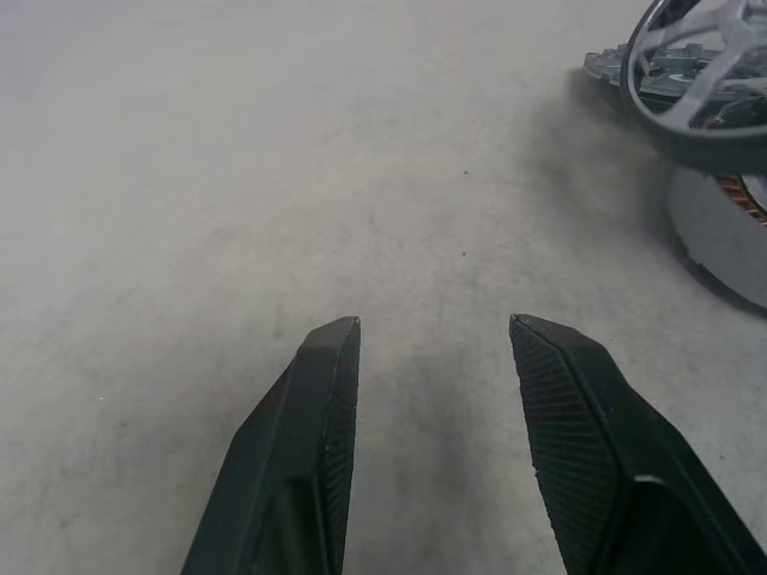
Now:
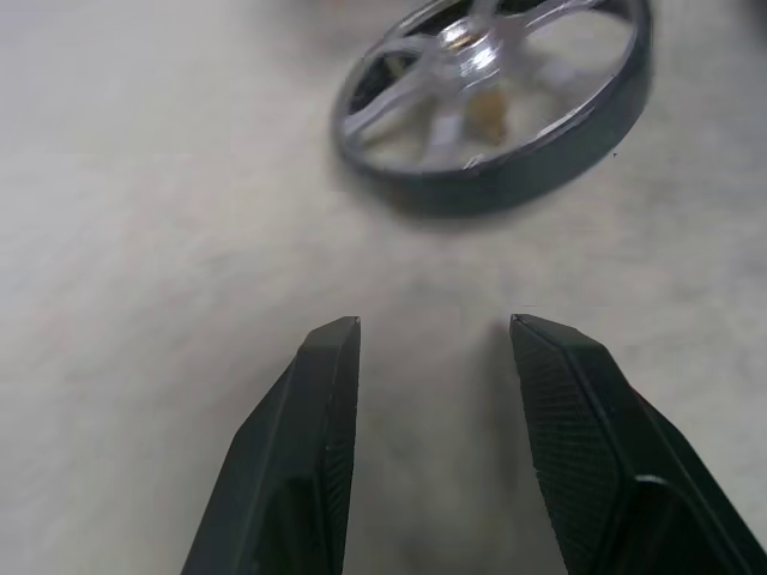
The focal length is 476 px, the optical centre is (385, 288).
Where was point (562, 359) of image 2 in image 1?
on the gripper
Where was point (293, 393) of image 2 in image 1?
on the gripper
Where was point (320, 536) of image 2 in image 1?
on the gripper
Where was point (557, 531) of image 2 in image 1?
on the gripper
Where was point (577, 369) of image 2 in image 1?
on the gripper
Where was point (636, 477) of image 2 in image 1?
on the gripper
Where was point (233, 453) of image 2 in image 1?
on the gripper
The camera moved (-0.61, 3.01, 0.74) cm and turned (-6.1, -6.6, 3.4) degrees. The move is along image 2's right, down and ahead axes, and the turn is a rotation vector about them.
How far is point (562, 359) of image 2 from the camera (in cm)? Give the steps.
Match in image 1: it moves with the camera, so can't triangulate
Depth ≈ 7.5 cm
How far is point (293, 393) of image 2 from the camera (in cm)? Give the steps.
Match in image 1: it moves with the camera, so can't triangulate
Depth ≈ 7.0 cm
